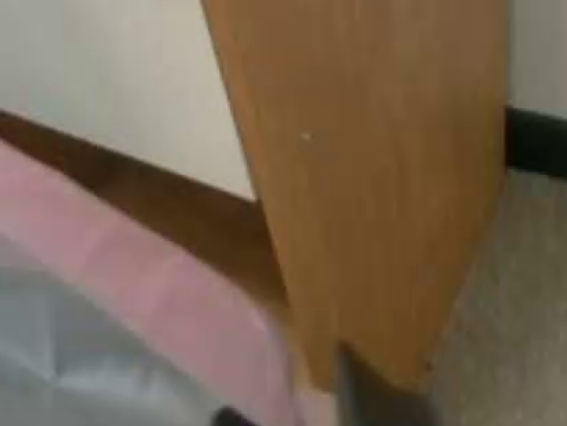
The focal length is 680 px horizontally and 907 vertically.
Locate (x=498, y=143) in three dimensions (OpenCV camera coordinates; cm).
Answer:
(21.3, -4.9, 68.6)

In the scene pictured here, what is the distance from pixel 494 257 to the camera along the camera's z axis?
0.665 meters

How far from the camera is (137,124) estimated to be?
38.5cm

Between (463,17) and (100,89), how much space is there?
0.973ft

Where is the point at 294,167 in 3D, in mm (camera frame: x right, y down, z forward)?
(6, -18, 378)

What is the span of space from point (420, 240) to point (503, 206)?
18.0 centimetres

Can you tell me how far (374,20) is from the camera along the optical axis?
1.393ft

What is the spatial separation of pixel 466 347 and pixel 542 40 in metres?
0.219

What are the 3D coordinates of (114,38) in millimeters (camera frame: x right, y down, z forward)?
(-85, -65, 348)

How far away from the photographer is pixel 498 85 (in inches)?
25.68

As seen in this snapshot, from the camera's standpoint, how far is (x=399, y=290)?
54.0cm

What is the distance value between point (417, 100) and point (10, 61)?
277 mm

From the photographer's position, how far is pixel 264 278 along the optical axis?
0.625m

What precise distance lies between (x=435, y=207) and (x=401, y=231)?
6.5 cm

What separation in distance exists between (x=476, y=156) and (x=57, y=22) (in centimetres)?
39.6

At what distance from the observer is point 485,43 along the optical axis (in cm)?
59.7

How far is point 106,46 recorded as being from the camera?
35.7cm

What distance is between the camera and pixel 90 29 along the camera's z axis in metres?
0.356
